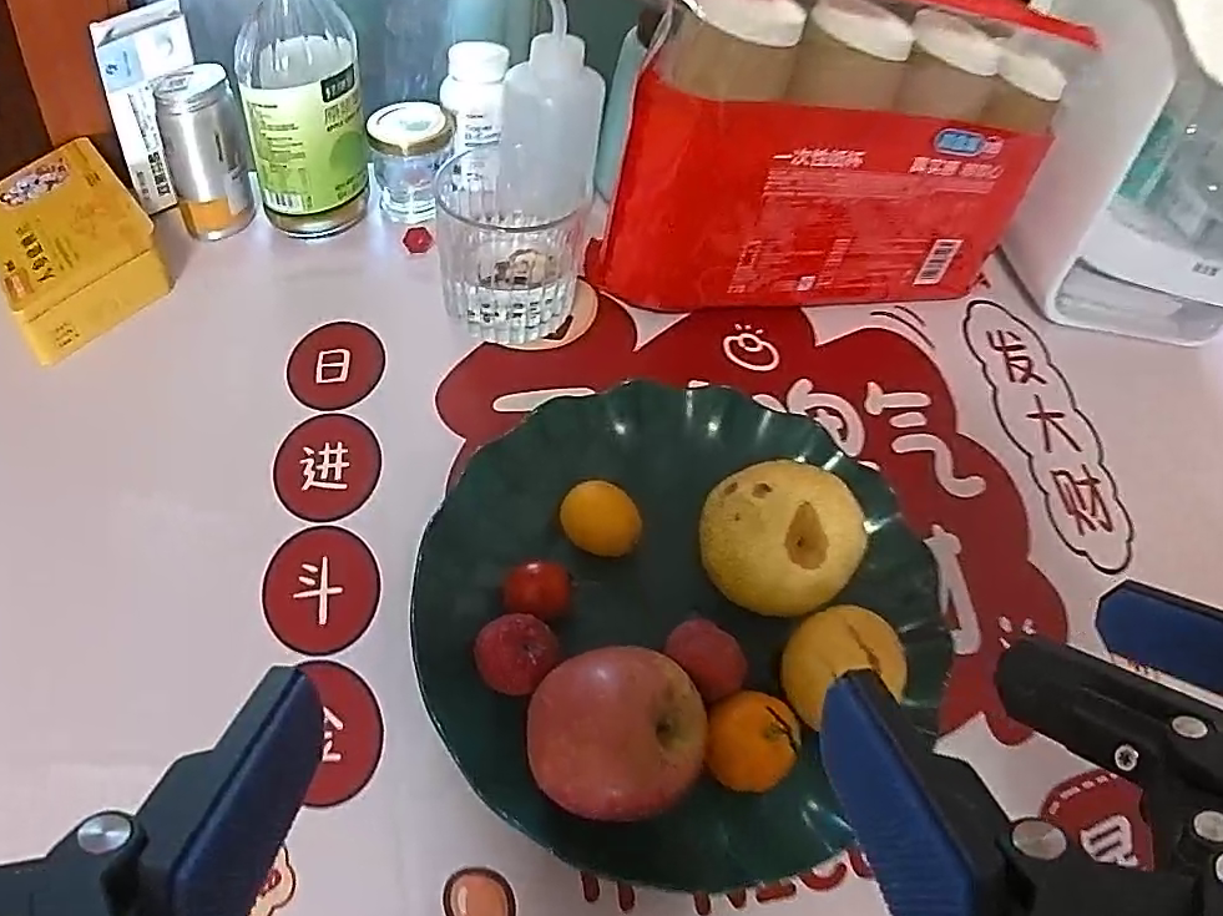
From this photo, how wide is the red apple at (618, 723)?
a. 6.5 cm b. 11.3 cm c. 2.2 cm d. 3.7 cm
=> a
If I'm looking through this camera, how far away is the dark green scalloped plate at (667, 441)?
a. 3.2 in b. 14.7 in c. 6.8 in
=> b
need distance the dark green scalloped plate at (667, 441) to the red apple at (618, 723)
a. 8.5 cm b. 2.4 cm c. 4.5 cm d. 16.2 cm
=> d
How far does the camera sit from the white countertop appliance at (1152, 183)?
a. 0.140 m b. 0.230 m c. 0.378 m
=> c
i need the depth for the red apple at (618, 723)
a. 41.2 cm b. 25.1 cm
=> b
